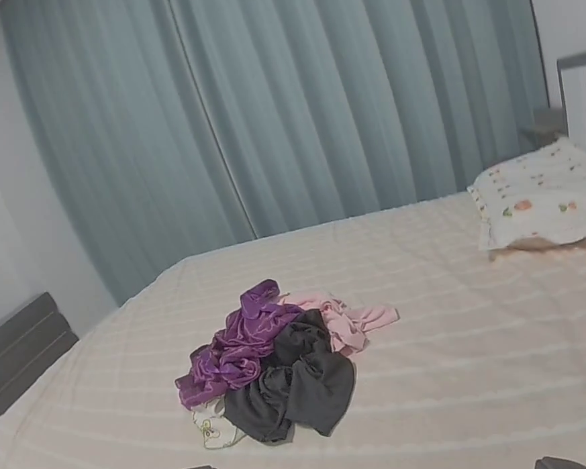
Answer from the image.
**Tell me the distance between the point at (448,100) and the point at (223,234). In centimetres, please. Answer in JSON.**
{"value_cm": 150.5}

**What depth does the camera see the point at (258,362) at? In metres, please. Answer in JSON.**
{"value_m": 0.634}

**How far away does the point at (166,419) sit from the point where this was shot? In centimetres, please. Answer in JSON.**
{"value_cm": 65.4}

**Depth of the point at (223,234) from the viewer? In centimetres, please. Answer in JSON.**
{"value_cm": 224.1}

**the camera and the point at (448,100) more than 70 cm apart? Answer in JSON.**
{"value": true}

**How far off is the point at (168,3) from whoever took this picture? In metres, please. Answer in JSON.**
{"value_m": 1.808}

